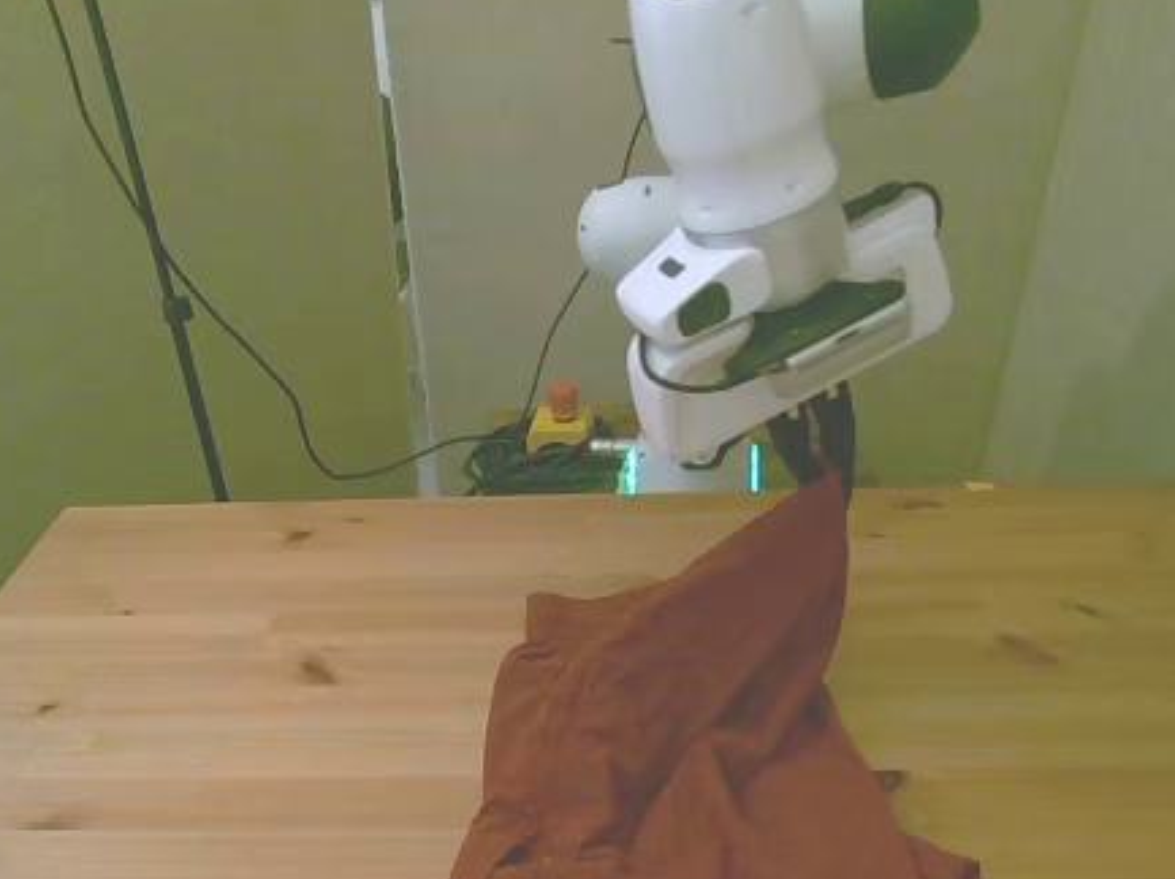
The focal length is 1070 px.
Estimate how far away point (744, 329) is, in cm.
59.1
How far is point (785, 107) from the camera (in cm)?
52.0
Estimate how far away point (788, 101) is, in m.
0.519
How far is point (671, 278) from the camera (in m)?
0.587
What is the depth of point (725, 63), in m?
0.504
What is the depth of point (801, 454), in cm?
66.7
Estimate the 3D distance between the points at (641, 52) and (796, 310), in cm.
15.8
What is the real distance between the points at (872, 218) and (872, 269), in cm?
2.9
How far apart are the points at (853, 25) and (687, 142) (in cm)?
11.5
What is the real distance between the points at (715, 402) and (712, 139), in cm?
14.8
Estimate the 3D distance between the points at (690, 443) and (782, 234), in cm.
12.9
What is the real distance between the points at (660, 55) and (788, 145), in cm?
7.6
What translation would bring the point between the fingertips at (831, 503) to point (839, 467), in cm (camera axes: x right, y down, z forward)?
-0.2, -2.1, -2.7
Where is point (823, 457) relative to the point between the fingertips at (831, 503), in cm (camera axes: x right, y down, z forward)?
-1.5, -2.7, -3.5
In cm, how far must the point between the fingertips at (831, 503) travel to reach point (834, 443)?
5.2
